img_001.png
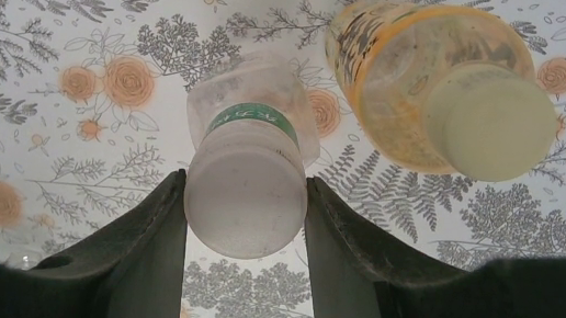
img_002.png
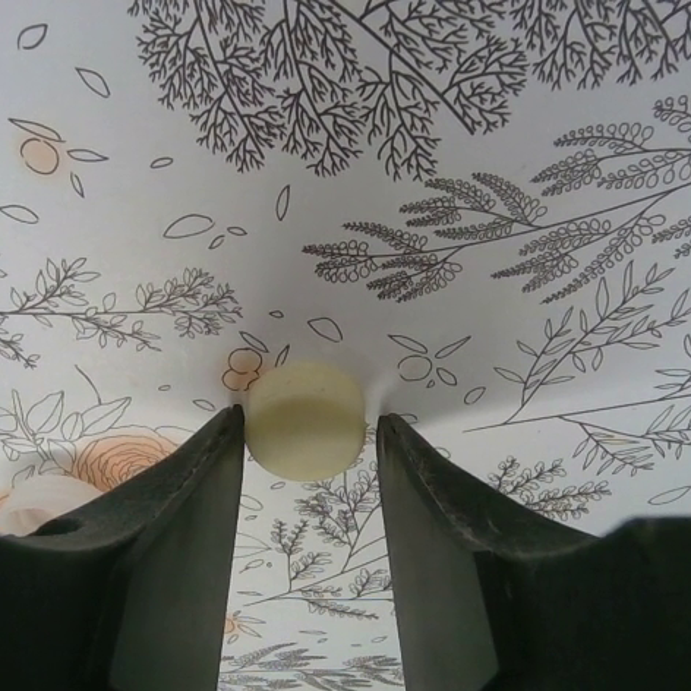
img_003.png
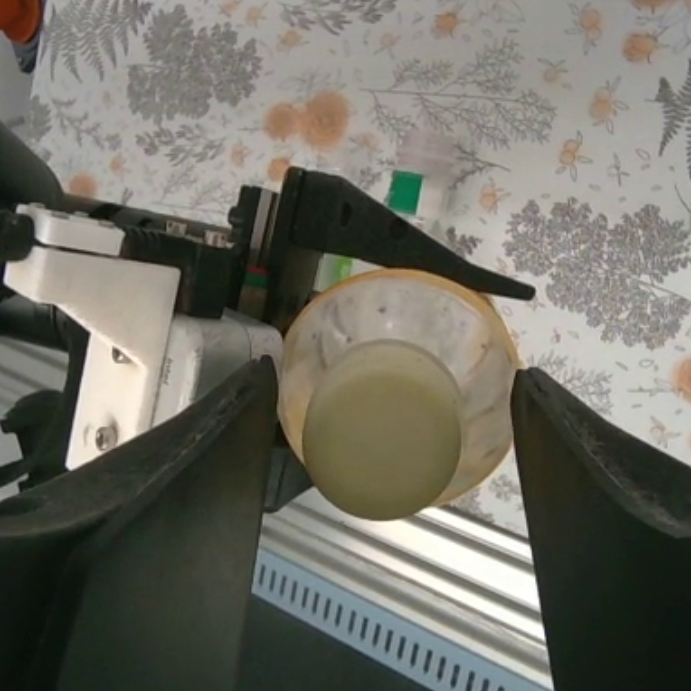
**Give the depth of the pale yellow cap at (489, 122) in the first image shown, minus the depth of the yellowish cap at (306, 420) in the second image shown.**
-0.025 metres

